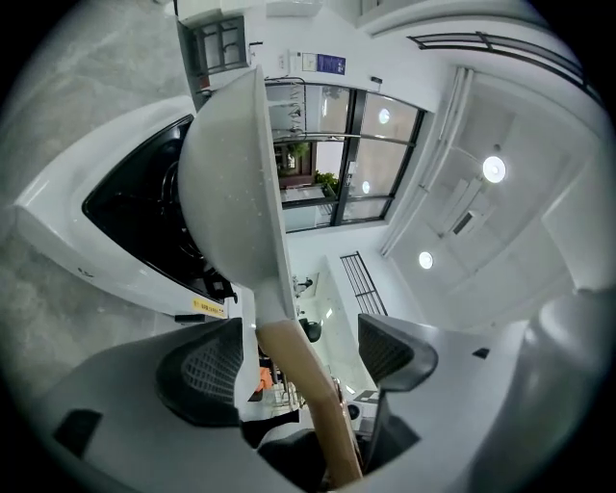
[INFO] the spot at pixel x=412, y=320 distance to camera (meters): 3.600
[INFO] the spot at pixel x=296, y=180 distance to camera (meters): 3.092
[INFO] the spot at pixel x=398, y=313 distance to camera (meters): 3.747
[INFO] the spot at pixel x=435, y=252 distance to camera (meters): 3.388
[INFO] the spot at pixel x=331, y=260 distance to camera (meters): 4.845
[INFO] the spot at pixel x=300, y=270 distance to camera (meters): 5.329
